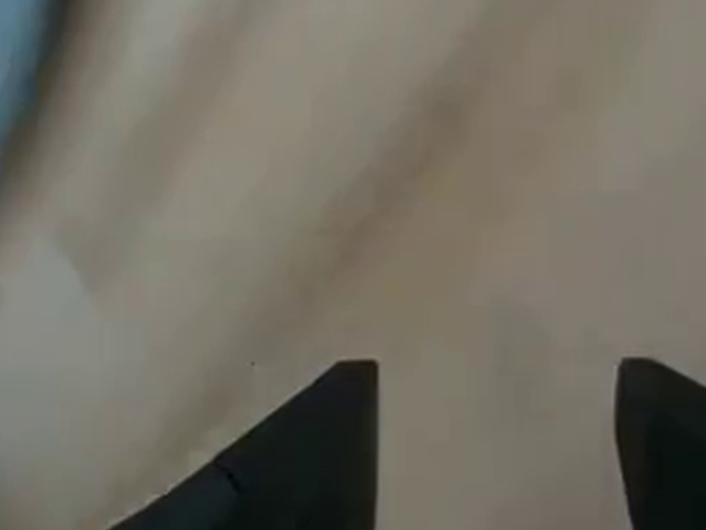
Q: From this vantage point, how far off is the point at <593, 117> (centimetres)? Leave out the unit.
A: 22.5
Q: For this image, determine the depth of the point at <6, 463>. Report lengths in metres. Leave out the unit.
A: 0.322
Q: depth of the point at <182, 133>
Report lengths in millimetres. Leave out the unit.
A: 291
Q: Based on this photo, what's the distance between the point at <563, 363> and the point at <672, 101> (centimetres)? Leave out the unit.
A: 7.3
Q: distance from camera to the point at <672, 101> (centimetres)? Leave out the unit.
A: 21.5
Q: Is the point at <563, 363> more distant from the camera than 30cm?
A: nope
